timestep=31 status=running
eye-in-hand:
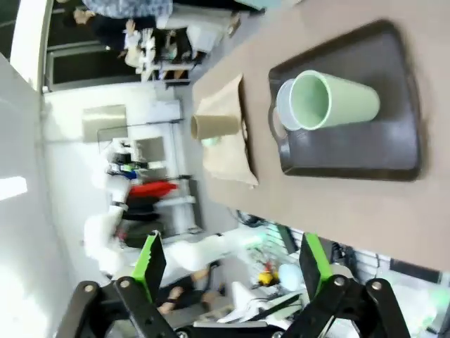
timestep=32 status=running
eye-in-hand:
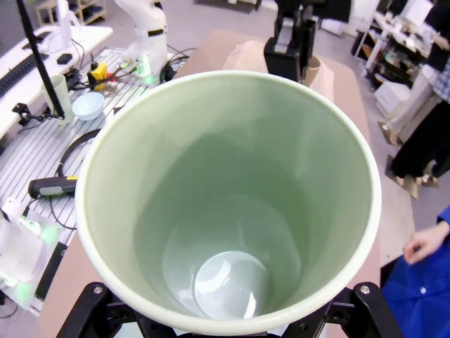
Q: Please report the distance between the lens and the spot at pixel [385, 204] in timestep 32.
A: 1.66 m
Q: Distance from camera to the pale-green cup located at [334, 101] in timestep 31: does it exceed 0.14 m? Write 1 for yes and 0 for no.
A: 1
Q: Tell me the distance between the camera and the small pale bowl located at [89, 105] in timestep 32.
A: 0.72 m
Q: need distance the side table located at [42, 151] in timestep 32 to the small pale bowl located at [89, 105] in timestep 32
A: 0.21 m
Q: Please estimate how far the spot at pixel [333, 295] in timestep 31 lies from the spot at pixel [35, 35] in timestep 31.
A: 4.68 m
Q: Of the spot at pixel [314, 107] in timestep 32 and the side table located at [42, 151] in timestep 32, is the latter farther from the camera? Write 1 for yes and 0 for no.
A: 1
